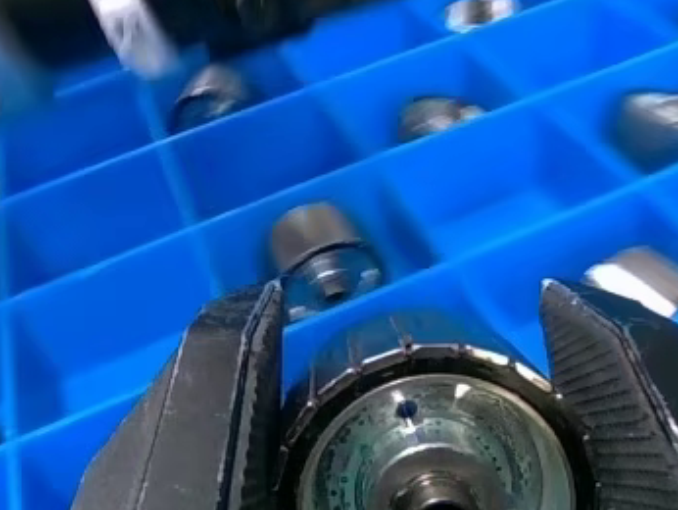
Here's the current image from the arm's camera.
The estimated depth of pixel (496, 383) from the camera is 8.1 centimeters.
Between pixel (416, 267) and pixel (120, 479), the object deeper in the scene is pixel (416, 267).
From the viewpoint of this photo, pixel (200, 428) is 6.9 centimeters away.
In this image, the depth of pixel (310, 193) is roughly 21.0 centimeters.
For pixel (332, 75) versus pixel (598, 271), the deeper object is pixel (332, 75).
